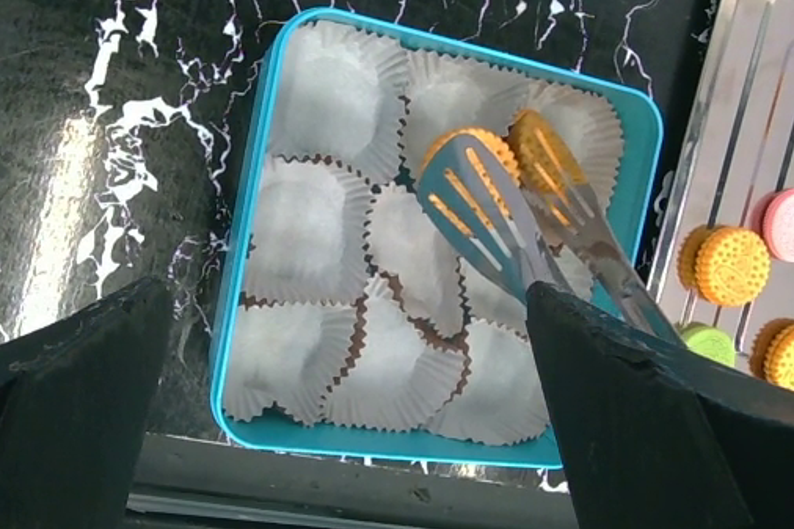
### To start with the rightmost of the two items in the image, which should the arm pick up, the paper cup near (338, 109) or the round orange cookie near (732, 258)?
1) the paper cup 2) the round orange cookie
2

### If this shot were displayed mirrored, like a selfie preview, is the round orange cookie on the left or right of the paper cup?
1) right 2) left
2

